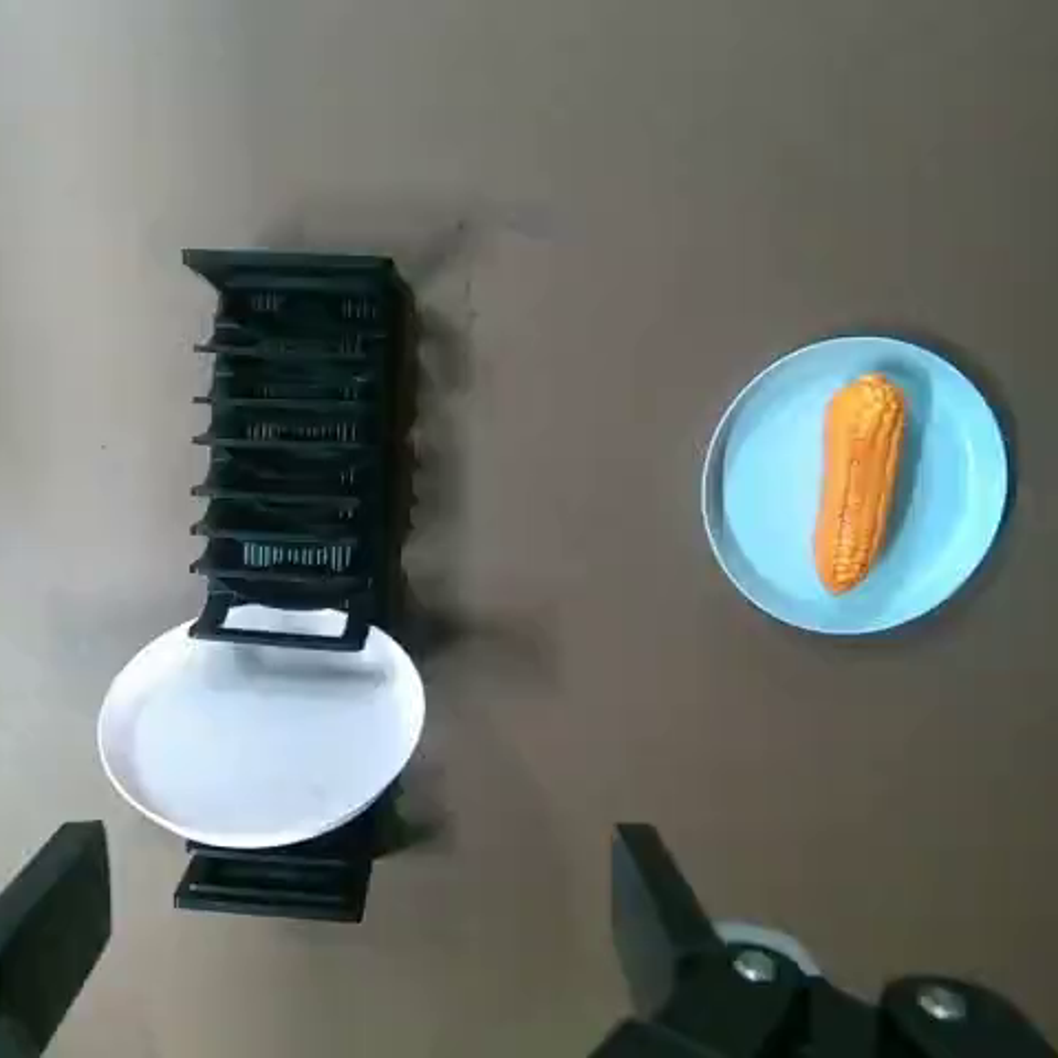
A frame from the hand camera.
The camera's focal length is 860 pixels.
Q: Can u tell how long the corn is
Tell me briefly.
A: Roughly 129 mm at its longest.
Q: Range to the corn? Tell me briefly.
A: 502 mm from the camera.
